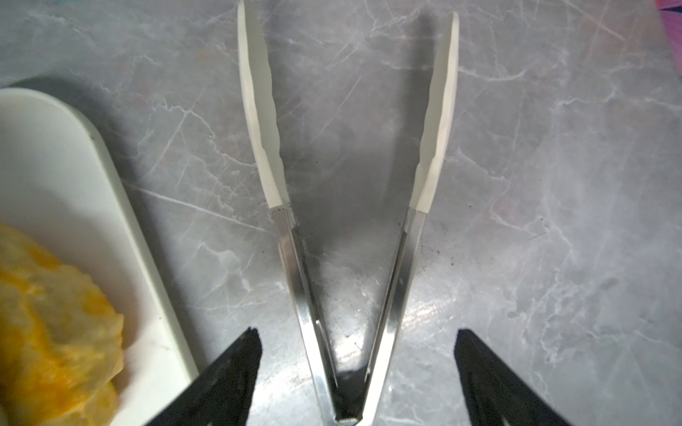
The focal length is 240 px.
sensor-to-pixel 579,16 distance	144 millimetres
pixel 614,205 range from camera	149 millimetres
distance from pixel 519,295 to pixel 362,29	175 millimetres
